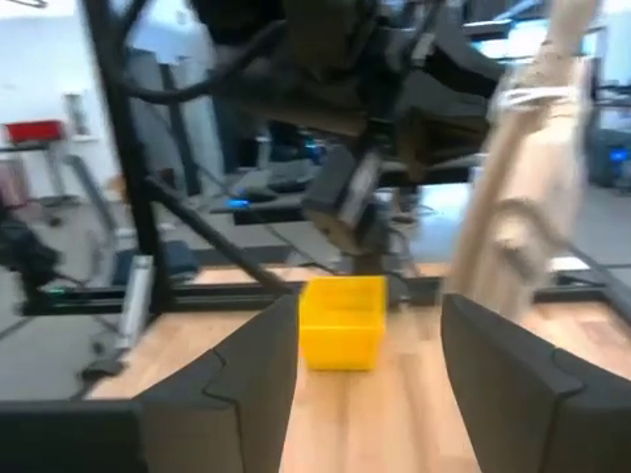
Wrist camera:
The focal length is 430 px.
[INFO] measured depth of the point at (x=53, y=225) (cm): 473.6
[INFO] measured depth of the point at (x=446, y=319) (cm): 10.1
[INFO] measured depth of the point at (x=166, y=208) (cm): 69.8
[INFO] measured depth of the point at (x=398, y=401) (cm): 48.4
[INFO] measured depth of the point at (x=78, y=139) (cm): 518.4
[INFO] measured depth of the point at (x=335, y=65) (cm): 21.9
